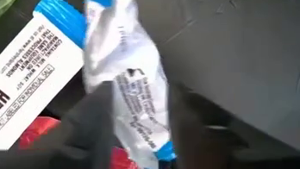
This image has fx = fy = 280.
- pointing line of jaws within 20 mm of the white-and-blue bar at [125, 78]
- Yes.
